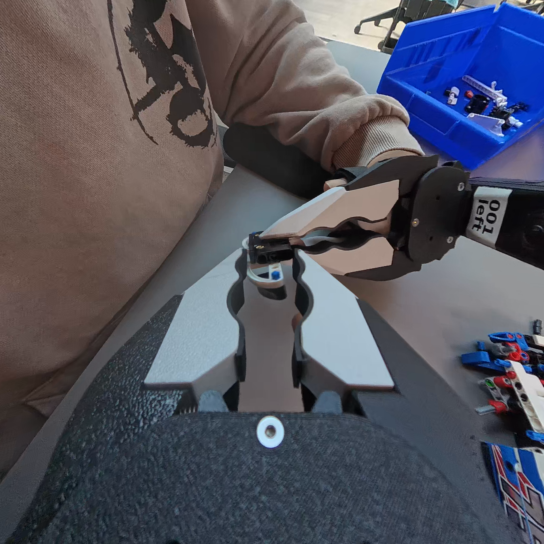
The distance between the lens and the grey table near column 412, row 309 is 9.0 in.
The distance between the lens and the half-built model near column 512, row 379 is 6.8 in.
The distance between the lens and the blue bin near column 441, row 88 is 17.7 in.
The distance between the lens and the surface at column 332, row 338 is 3.0 in.
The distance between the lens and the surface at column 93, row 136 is 5.6 in.
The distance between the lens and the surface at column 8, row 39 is 4.2 in.
